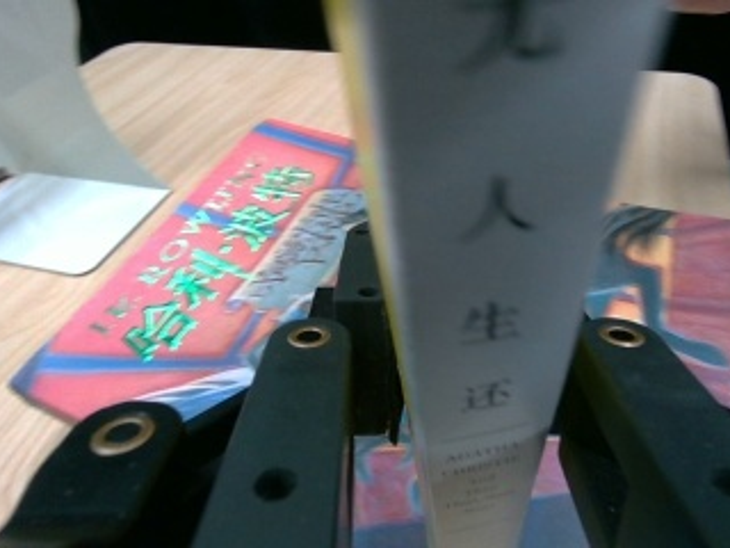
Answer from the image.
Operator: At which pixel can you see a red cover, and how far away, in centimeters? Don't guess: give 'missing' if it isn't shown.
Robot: <201, 284>, 20 centimeters
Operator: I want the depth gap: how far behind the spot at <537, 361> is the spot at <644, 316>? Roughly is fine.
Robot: roughly 11 centimeters
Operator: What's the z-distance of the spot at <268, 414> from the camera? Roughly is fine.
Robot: roughly 6 centimeters
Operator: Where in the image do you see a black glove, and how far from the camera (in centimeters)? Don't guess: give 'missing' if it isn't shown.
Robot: missing
